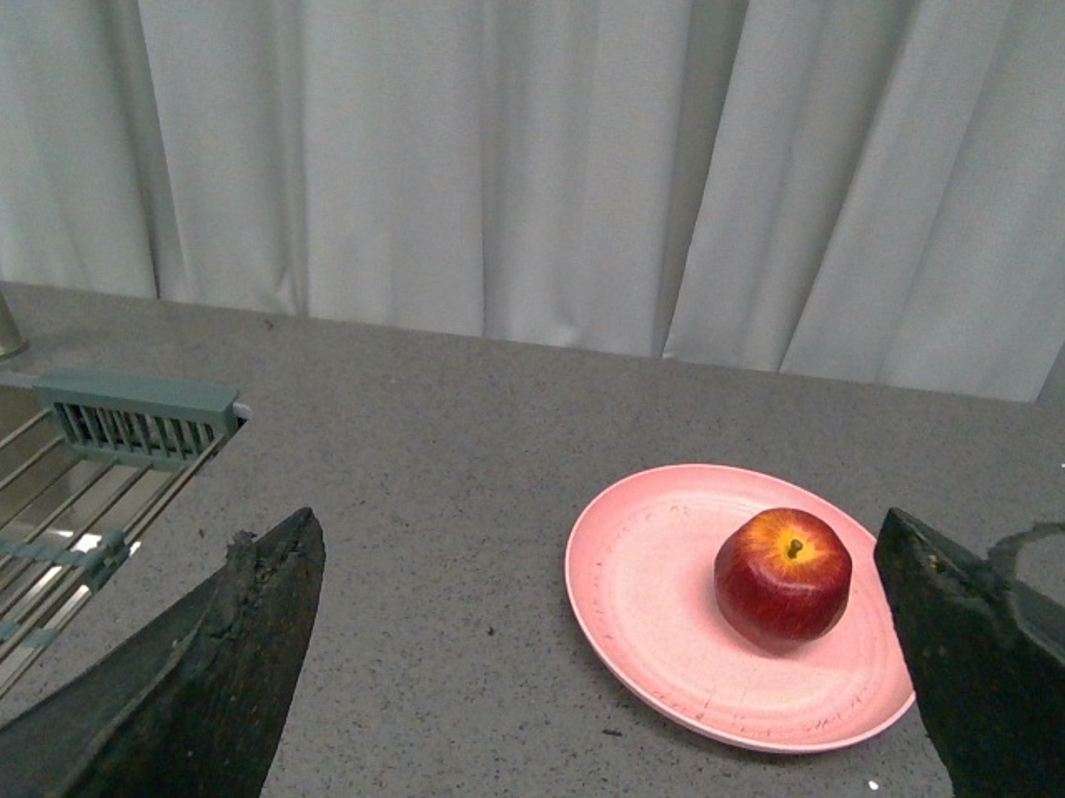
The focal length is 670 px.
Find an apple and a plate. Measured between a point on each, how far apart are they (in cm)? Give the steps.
Apple: pixel (782, 576), depth ≈ 37.6 cm
Plate: pixel (649, 600), depth ≈ 43.9 cm
Offset in the image plane ≈ 7.2 cm
Depth offset = 43.9 - 37.6 = 6.3 cm
Total distance = sqrt(offset in the image plane^2 + depth offset^2) = sqrt(7.2^2 + 6.3^2) = 9.6 cm
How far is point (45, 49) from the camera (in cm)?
63.2
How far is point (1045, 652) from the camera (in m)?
0.07
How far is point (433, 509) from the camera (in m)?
0.51
